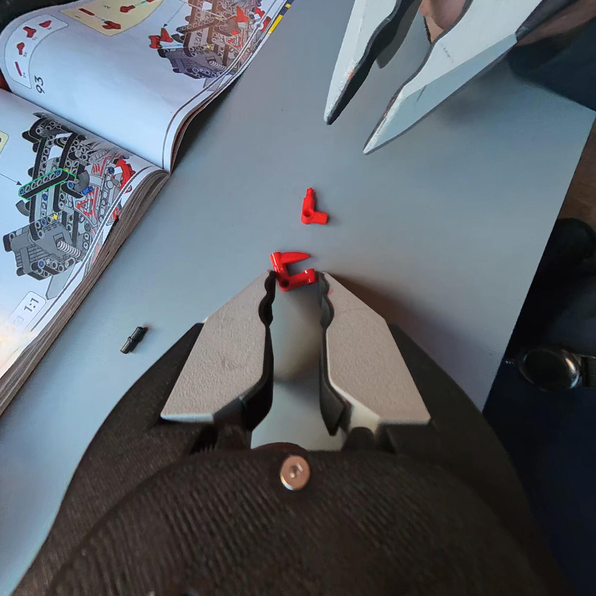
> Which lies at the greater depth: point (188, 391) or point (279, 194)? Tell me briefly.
Point (279, 194) is more distant.
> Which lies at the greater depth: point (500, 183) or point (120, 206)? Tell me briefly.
Point (500, 183) is more distant.
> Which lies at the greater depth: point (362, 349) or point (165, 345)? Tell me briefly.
Point (165, 345) is more distant.
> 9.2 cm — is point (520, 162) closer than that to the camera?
no
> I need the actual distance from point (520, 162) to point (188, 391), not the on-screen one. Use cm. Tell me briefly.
I'd say 24.2 cm.
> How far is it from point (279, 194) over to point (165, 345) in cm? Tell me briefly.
11.8 cm or so.
